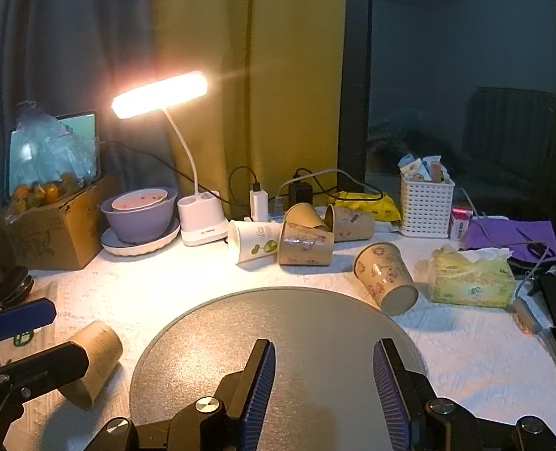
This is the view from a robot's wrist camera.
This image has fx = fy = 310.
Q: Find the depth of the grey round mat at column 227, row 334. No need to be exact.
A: about 36 centimetres
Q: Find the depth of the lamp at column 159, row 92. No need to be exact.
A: about 43 centimetres
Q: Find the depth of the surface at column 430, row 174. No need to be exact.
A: about 56 centimetres
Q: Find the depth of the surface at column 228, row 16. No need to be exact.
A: about 49 centimetres
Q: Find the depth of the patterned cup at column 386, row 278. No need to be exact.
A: about 36 centimetres
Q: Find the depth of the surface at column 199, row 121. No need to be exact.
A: about 57 centimetres
